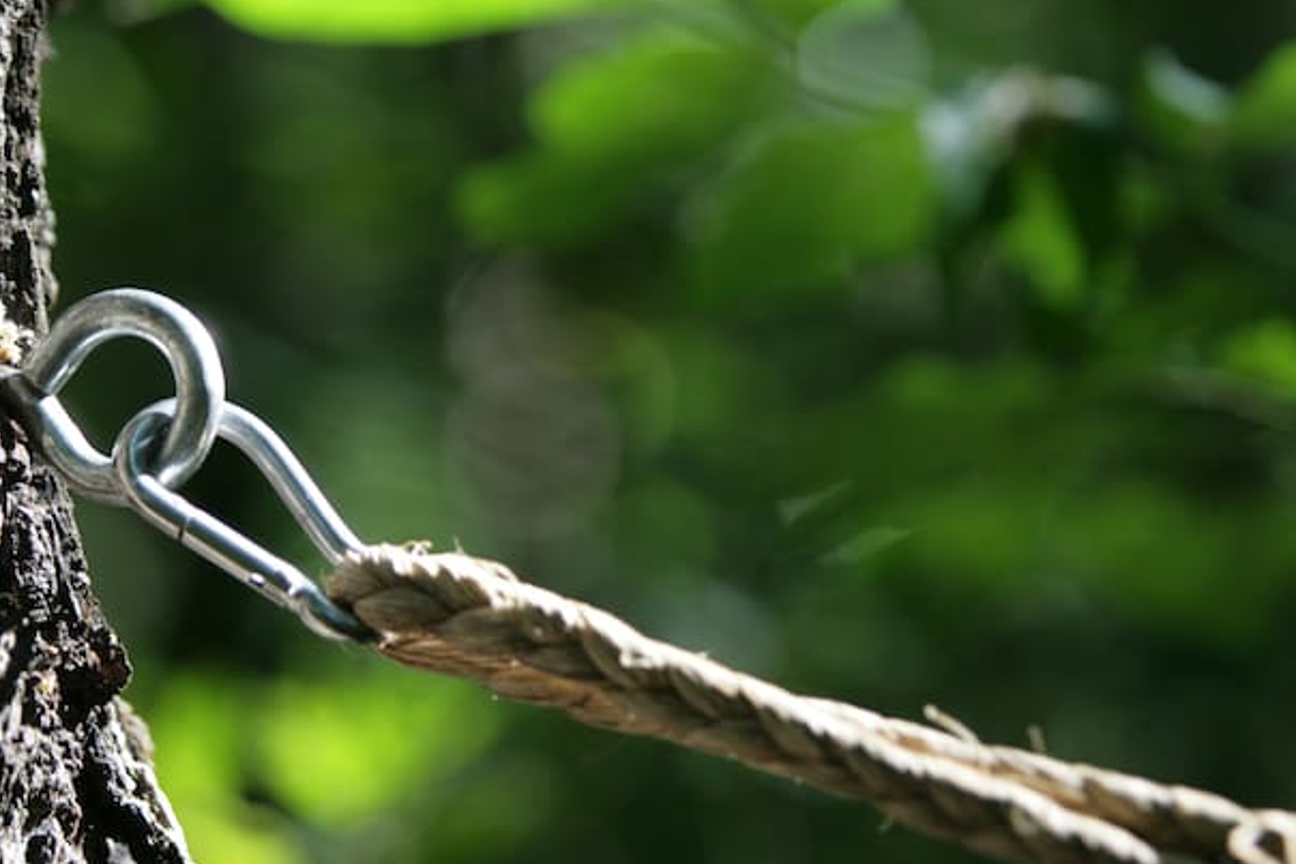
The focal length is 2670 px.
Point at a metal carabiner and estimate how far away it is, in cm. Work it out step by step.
Position in the image: (230, 539)
Endpoints: (127, 421), (374, 633)
Size in pixels = √((374 − 127)² + (633 − 421)²) = 326 px
Real size ≈ 6.0 cm
Depth = focal length × real size / size in pixels = 2670 × 6.0 / 326 = 49.1 cm
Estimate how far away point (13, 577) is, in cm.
48.7
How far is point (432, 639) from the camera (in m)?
0.488
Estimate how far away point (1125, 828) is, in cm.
49.4
